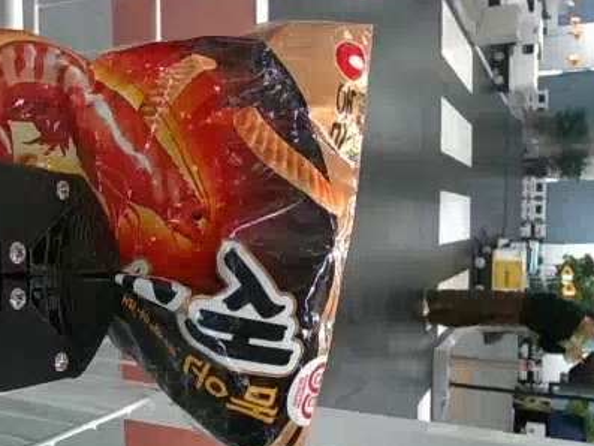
> Tell me how far into the scene pixel (320, 210) sits, measured from the camera. (Unit: millimeters) Return JSON.
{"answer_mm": 192}
> Pixel (60, 129) — depth? (Unit: millimeters) Return JSON.
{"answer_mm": 206}
> Distance between pixel (277, 193) and pixel (320, 210) please
(Unit: millimeters) Return JSON.
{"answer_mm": 15}
> Please verify whether the lens is less than 300 mm from pixel (334, 142). Return JSON.
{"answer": true}
